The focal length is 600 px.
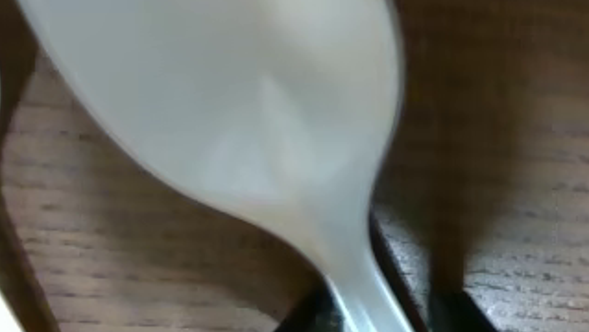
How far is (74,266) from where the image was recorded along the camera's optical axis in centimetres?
9.9

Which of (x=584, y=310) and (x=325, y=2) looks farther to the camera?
(x=584, y=310)

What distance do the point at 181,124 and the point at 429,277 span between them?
4.5 cm

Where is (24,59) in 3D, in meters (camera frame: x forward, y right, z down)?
(0.082, -0.034, -0.014)

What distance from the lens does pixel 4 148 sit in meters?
0.090

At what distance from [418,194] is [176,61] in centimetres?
3.9

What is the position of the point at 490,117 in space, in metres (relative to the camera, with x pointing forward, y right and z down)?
(0.082, 0.028, -0.007)

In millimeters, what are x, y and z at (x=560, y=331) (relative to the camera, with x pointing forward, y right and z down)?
(97, 44, 28)

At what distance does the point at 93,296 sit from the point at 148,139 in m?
0.032

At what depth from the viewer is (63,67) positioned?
0.080 metres

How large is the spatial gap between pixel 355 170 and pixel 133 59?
0.032 metres

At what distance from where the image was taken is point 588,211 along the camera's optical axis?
0.286 ft

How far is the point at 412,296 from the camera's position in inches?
3.80

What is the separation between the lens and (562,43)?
7.6 centimetres

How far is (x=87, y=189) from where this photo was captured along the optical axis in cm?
9.3

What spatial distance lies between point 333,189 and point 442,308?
0.022m

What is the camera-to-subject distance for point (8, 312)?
10.2cm

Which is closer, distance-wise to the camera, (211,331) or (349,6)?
(349,6)

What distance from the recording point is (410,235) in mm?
92

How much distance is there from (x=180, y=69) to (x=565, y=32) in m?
0.051

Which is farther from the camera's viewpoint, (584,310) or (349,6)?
(584,310)
